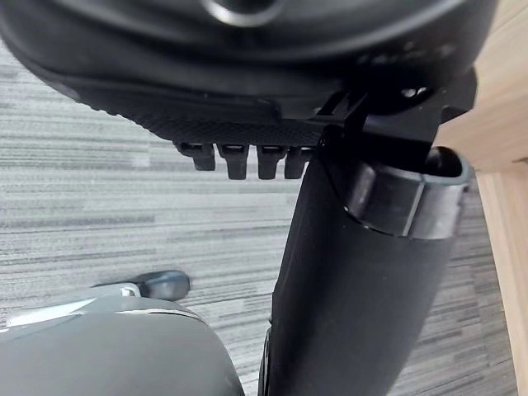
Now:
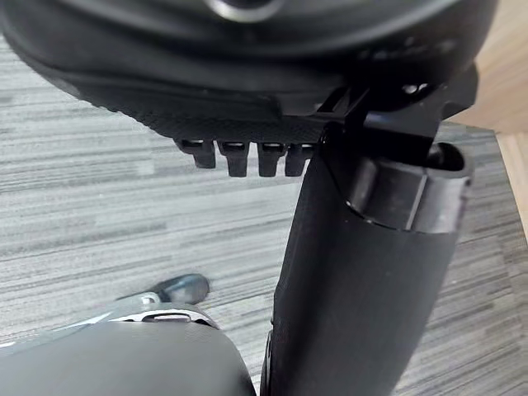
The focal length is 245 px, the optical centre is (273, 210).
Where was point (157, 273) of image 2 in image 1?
[139, 265]
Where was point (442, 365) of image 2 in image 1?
[410, 386]
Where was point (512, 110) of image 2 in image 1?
[492, 151]
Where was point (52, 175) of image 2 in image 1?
[46, 155]
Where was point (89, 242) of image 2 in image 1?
[74, 227]
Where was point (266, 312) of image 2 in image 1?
[245, 316]
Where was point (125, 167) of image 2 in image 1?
[122, 156]
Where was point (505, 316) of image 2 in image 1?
[472, 344]
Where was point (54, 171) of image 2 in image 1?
[48, 151]
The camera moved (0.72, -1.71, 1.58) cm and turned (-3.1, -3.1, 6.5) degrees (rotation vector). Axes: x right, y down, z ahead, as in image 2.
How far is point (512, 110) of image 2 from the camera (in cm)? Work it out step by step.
Match in image 1: (492, 151)
Lens distortion: small
With the camera's turn undone = (492, 151) rotated by (3.1, 3.1, -6.5) degrees = (512, 106)
Shift in y = 106 - 110 = -4 px, too small to triangulate
Depth by eye ≈ 66.4 cm
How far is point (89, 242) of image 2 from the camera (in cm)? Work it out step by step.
Match in image 1: (74, 227)
Lens distortion: small
With the camera's turn undone = (74, 227) rotated by (3.1, 3.1, -6.5) degrees = (98, 234)
Shift in x = 98 - 89 = 9 px, too small to triangulate
Depth by eye ≈ 52.2 cm
